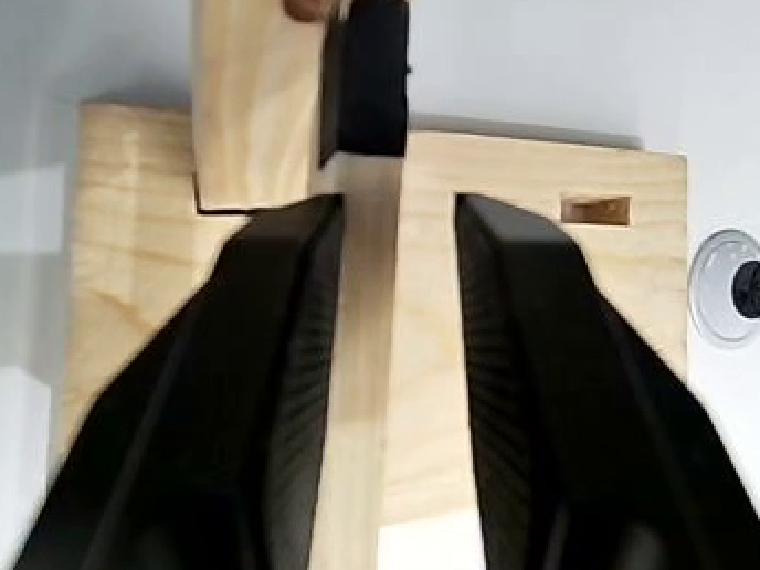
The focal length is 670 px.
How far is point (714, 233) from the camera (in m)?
0.330
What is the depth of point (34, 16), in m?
0.207
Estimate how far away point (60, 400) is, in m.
0.208
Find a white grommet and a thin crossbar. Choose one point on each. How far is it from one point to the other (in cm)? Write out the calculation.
White grommet: at (725, 288), depth: about 32.9 cm
Thin crossbar: at (363, 297), depth: about 10.8 cm
Difference in the image plane: about 17.3 cm
Depth difference = 32.9 - 10.8 = 22.1 cm
Total distance = sqrt(difference in the image plane^2 + depth difference^2) = sqrt(17.3^2 + 22.1^2) = 28.1 cm
